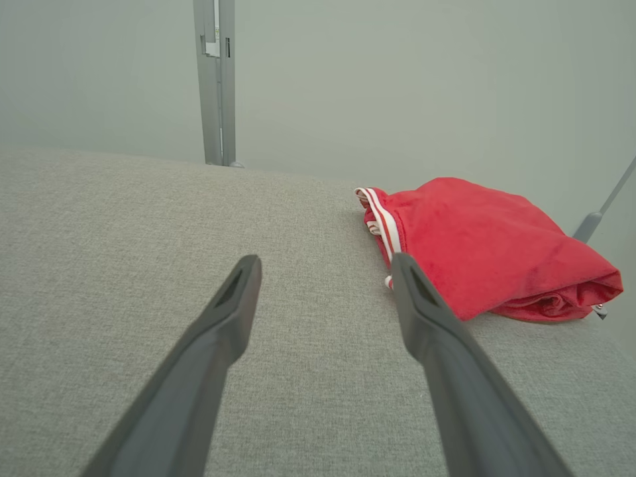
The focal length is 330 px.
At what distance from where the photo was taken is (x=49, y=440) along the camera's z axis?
0.544 feet

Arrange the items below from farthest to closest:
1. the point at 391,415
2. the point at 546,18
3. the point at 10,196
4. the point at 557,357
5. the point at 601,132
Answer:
the point at 601,132 → the point at 546,18 → the point at 10,196 → the point at 557,357 → the point at 391,415

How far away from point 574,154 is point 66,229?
0.988 meters

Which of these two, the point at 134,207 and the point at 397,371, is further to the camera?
the point at 134,207

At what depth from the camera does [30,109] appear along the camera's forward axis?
653 millimetres

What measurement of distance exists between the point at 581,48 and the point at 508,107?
0.164 meters

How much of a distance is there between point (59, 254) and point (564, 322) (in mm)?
455

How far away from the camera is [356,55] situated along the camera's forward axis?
626mm

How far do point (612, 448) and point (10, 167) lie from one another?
2.056 ft

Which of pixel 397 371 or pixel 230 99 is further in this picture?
pixel 230 99

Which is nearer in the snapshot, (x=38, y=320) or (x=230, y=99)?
(x=38, y=320)

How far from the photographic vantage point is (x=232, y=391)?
201 mm

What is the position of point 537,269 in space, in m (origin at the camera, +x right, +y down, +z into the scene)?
(0.185, 0.026, 0.275)

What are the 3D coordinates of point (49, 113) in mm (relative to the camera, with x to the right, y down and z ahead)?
(-568, -265, 660)

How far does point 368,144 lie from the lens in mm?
732

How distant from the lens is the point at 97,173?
1.249ft

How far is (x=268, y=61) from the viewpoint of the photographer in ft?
2.054

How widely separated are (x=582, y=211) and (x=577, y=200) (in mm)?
45

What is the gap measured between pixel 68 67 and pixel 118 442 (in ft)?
2.649

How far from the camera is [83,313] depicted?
0.228 m

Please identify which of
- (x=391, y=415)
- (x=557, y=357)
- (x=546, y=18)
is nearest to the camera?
(x=391, y=415)

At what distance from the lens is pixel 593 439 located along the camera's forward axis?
0.217 m

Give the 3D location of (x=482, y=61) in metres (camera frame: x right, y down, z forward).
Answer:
(0.325, -0.350, 0.637)
